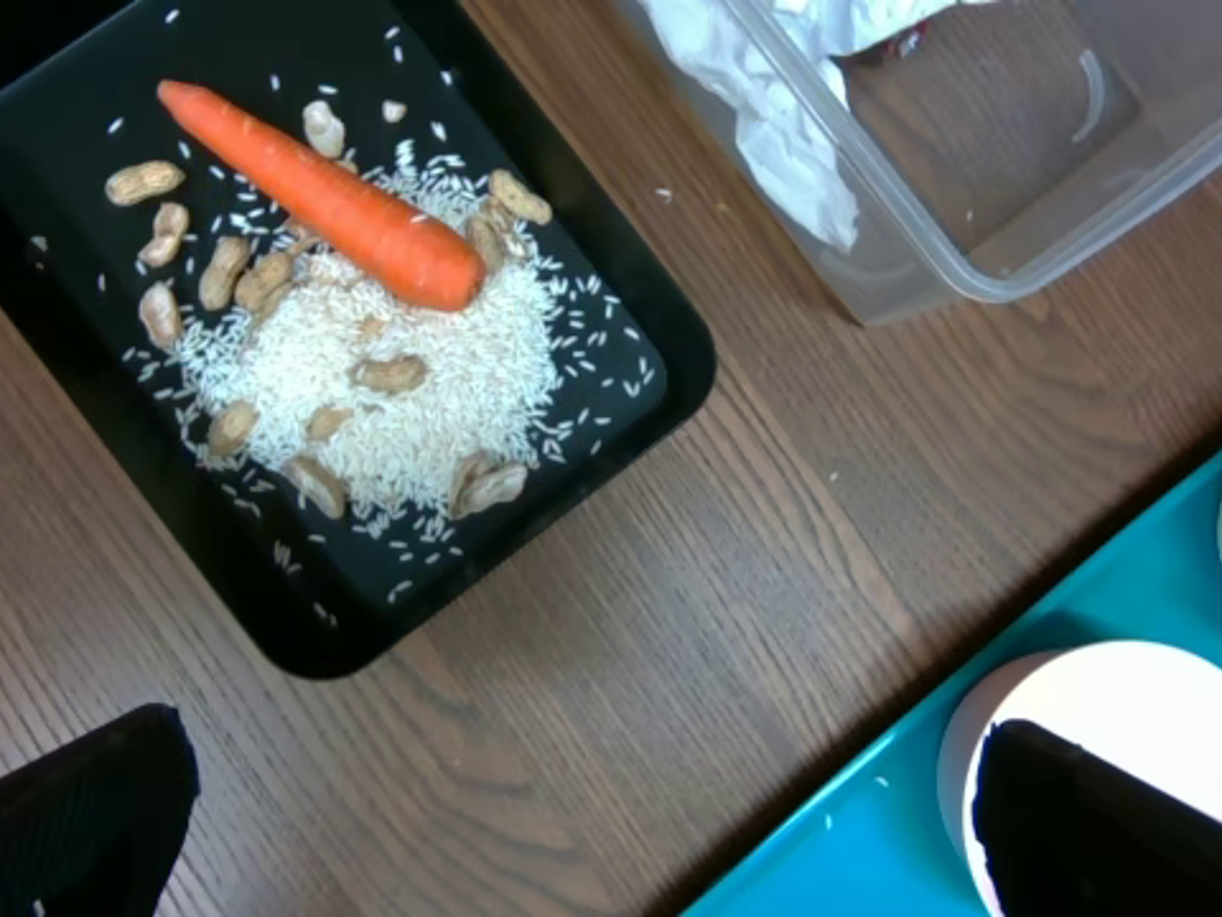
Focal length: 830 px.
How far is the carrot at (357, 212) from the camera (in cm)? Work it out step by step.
Physical size ≈ 12.9 cm
Endpoints: (192, 84), (470, 299)
Size in pixels = √((470 − 192)² + (299 − 84)²) = 351 px
Depth = focal length × physical size / size in pixels = 830 × 12.9 / 351 = 30.5 cm
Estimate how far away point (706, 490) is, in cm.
32.5
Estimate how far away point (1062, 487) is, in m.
0.33
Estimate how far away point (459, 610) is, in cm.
31.6
